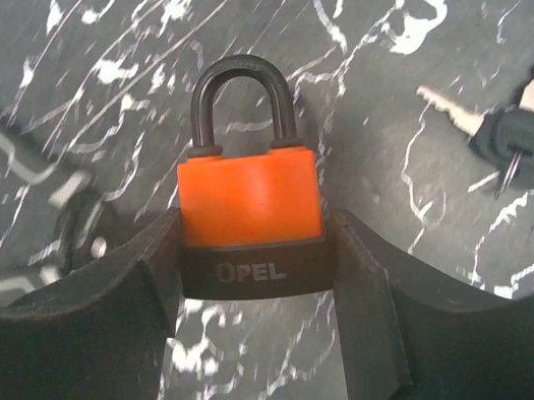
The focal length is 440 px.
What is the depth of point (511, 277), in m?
0.198
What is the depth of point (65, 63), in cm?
22.5
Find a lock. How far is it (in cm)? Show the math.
Pixel: (256, 250)
Edge pixels: (250, 54), (259, 298)
Size in pixels = √((259 − 250)² + (298 − 54)²) = 244 px
Actual size ≈ 7.8 cm
Distance = focal length × actual size / size in pixels = 440 × 7.8 / 244 = 14.1 cm
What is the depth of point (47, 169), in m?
0.221
